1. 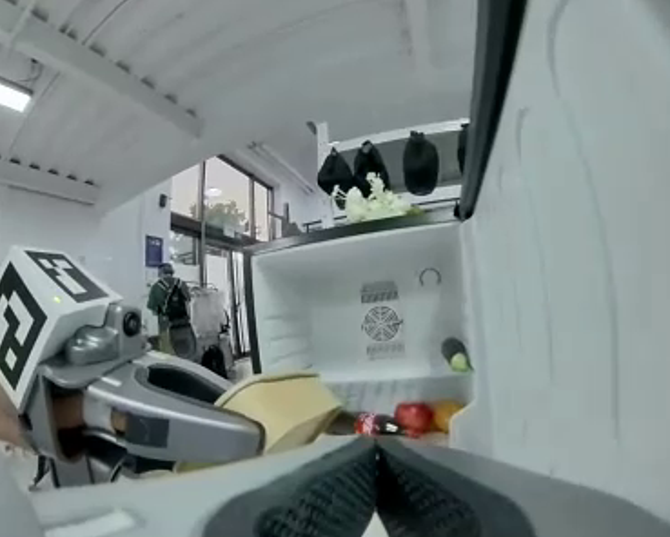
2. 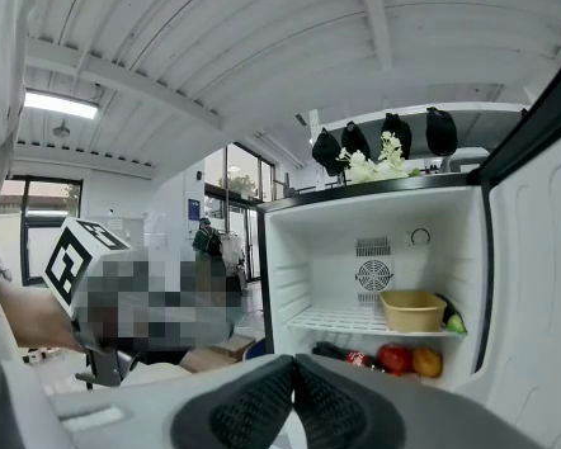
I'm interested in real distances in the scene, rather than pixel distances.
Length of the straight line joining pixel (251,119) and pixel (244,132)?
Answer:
21.2 cm.
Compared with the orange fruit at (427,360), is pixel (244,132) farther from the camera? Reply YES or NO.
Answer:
YES.
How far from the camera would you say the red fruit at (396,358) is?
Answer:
34.0 cm.
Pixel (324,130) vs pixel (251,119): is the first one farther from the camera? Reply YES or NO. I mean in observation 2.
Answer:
NO.
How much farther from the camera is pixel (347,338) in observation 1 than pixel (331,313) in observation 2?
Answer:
20.8 cm.
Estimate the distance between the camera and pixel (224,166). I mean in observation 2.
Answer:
523.5 cm.
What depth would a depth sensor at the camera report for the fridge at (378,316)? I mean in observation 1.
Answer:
62.8 cm.
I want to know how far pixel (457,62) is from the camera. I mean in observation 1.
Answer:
171.4 cm.
